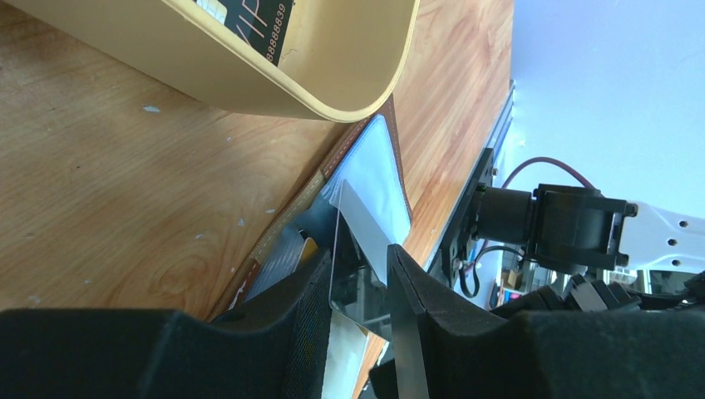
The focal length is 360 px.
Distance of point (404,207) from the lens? Around 0.228 m.
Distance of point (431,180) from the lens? Around 0.295 m.
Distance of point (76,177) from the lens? Around 0.077 m.
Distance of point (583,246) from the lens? Around 0.334 m.
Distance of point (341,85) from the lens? Around 0.109 m.
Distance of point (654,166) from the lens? Around 0.588 m.
